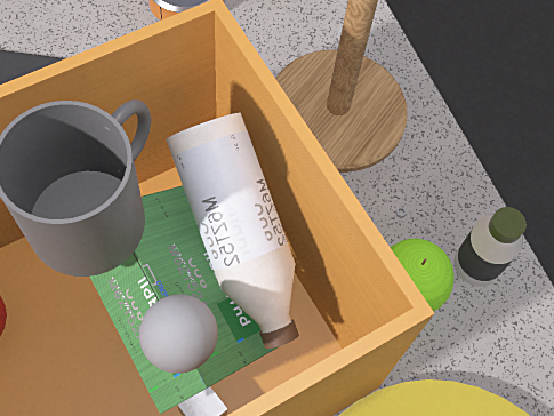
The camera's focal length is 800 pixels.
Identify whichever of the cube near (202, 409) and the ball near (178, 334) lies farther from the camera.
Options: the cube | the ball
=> the cube
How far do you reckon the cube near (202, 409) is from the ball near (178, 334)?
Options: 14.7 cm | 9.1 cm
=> 14.7 cm
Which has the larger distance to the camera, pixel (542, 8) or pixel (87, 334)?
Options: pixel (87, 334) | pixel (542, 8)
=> pixel (542, 8)
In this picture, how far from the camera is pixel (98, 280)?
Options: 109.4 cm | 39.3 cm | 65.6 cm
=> 65.6 cm
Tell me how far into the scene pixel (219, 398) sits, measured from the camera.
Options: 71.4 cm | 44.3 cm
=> 71.4 cm
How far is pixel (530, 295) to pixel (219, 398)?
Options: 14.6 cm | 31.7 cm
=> 31.7 cm
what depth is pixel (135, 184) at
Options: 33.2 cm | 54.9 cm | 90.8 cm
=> 54.9 cm
